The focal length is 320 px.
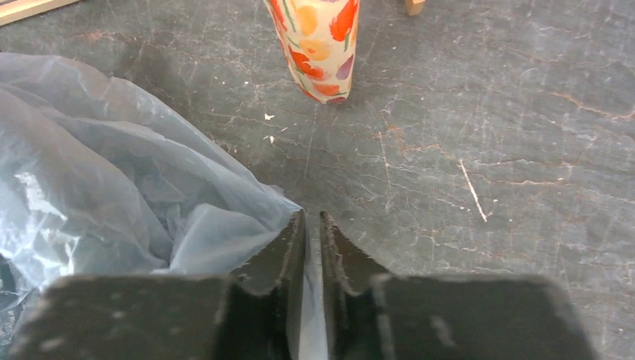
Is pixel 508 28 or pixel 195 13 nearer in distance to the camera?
pixel 508 28

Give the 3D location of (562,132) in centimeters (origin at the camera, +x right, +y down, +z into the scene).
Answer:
(25.5, -5.0, 33.1)

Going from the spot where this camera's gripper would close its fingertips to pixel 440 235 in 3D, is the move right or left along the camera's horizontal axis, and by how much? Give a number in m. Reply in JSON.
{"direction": "right", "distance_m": 0.132}

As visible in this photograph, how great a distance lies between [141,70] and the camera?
370 mm

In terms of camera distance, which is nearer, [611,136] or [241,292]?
[241,292]

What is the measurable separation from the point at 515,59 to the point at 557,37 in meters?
0.048

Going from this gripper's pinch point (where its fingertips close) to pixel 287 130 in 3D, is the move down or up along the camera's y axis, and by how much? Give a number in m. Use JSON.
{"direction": "up", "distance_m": 0.071}

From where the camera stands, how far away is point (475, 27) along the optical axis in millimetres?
343

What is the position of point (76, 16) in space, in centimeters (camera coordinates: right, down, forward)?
(-28.4, -19.5, 37.9)

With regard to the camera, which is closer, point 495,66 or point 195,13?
point 495,66

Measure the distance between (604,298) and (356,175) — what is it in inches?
10.90

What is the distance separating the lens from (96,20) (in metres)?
0.377

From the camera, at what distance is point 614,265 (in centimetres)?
32.2

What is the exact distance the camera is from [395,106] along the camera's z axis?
346 mm

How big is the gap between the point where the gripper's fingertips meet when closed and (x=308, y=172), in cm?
20.2

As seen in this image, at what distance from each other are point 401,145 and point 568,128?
171mm

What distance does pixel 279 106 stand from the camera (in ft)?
1.166

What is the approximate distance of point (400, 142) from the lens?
0.344 m

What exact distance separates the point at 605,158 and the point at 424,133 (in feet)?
0.599

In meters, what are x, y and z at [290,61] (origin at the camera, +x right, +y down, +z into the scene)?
(-0.021, -0.098, 0.267)

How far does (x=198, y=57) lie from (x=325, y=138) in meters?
0.172

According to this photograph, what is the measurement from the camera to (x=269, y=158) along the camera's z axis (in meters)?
0.354

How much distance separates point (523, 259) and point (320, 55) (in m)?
0.290

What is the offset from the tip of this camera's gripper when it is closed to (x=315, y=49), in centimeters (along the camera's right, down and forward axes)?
(0.1, -10.0, 5.6)

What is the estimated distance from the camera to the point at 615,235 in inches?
12.73
